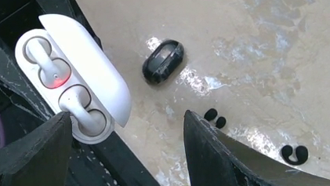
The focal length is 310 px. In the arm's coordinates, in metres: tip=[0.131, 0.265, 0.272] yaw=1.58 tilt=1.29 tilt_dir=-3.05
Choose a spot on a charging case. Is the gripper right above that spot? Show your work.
Charging case: at (77, 85)
Spot straight below the gripper: (126, 118)
Offset right in the image ≈ -0.022 m
Offset up in the image ≈ 0.017 m
Image right, in the arm's axes = (cos(yaw), sin(yaw)) = (cos(1.58), sin(1.58)) = (-0.009, 1.000)
Image up, in the arm's axes = (-sin(yaw), cos(yaw)) = (-1.000, -0.009)
Move = offset right × image right + offset up × image up = -0.022 × (-0.009, 1.000) + 0.017 × (-1.000, -0.009) = (-0.017, -0.022) m
Target = tip + move = (0.131, 0.265) + (-0.017, -0.022) = (0.114, 0.243) m
Length of the move = √((-0.017)² + (-0.022)²) = 0.028 m
Lined up (within 0.02 m)? 0.028 ≥ 0.02, so no
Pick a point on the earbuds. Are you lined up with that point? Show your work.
Earbuds: at (212, 115)
Spot straight below the gripper: (126, 118)
Offset right in the image ≈ 0.033 m
Offset up in the image ≈ 0.070 m
Image right, in the arm's axes = (cos(yaw), sin(yaw)) = (cos(1.58), sin(1.58)) = (-0.009, 1.000)
Image up, in the arm's axes = (-sin(yaw), cos(yaw)) = (-1.000, -0.009)
Move = offset right × image right + offset up × image up = 0.033 × (-0.009, 1.000) + 0.070 × (-1.000, -0.009) = (-0.070, 0.032) m
Target = tip + move = (0.131, 0.265) + (-0.070, 0.032) = (0.061, 0.297) m
Length of the move = √((-0.070)² + 0.032²) = 0.077 m
Lined up (within 0.02 m)? 0.077 ≥ 0.02, so no
